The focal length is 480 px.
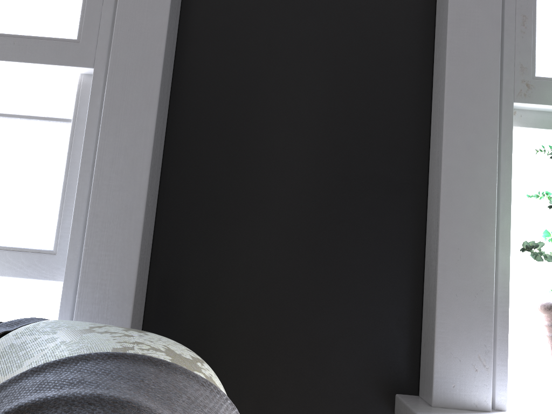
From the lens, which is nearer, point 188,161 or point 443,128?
point 443,128

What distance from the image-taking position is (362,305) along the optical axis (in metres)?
1.61

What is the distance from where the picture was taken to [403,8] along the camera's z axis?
69.1 inches

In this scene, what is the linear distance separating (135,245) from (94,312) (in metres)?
0.24

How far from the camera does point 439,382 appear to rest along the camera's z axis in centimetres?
144

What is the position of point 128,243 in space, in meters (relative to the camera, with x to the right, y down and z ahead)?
(-0.46, 0.08, 1.50)

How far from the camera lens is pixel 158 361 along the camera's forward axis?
0.63 metres

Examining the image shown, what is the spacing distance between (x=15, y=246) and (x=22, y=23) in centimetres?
77

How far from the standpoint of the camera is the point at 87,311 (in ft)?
4.84

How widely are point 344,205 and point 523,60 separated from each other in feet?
2.52

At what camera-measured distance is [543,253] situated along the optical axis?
138cm

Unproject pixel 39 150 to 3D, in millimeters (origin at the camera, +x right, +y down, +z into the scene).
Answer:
(-820, -228, 1655)

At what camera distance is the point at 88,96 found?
5.42ft

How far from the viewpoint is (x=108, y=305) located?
1477mm

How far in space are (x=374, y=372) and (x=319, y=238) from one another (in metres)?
0.48

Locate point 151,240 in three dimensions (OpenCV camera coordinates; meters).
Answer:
(-0.42, 0.08, 1.62)

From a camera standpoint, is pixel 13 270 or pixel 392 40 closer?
pixel 13 270

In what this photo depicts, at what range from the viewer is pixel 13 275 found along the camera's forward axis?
1571mm

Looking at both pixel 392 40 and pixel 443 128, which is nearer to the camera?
pixel 443 128

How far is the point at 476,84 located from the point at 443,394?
3.25 feet

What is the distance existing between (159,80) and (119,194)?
1.31ft
